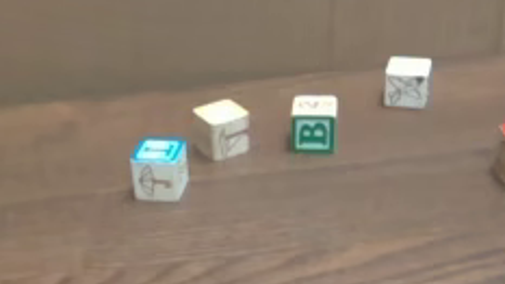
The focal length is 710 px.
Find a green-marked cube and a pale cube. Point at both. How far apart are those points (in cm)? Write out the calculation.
Green-marked cube: at (313, 107), depth ~ 49.4 cm
Pale cube: at (159, 159), depth ~ 45.0 cm
Offset across the image ~ 11.4 cm
Depth offset = 49.4 - 45.0 = 4.4 cm
Total distance = sqrt(offset across the image**2 + depth offset**2) = sqrt(11.4**2 + 4.4**2) = 12.2 cm
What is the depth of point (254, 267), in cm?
39.3
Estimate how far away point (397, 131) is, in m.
0.513
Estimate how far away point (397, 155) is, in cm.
48.5
